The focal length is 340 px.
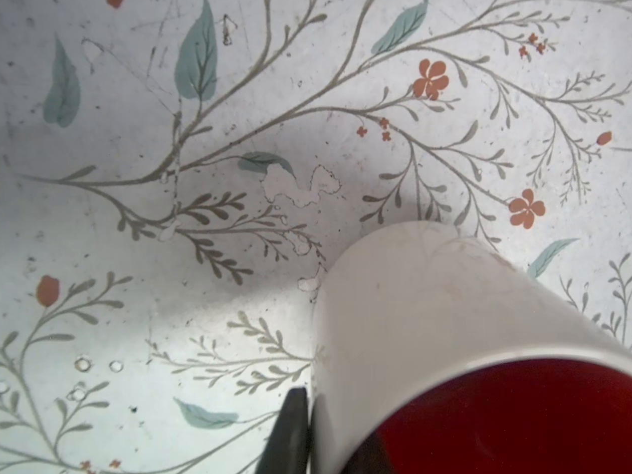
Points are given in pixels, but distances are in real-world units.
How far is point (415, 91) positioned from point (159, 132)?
0.323 feet

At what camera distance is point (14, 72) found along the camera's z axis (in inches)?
4.30

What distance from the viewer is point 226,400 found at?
0.153 m

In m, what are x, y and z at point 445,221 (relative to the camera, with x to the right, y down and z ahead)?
(0.058, -0.007, 0.148)

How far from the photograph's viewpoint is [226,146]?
125mm

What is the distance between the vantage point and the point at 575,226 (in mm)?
161

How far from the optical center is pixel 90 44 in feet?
0.362

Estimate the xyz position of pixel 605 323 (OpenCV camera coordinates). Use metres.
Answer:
(0.157, 0.043, 0.180)

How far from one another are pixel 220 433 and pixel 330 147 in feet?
0.417

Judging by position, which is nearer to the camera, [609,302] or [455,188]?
[455,188]

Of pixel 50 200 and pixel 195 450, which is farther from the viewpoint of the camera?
pixel 195 450

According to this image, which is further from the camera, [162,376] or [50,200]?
[162,376]

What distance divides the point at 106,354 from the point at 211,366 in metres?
0.040

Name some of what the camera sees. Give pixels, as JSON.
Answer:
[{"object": "white mug", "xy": [420, 312]}]

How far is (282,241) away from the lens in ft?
0.455

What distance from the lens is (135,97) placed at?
11.7 centimetres

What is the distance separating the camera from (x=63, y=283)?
12.9 cm

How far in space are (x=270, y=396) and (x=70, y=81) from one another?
0.138 metres
